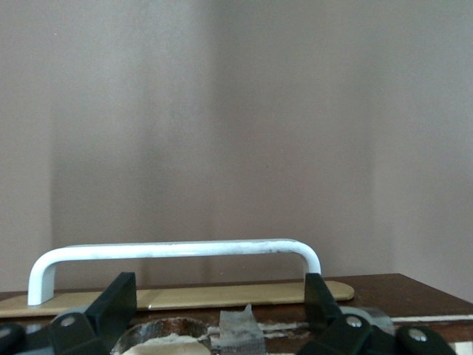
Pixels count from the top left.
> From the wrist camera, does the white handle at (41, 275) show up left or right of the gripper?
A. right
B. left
B
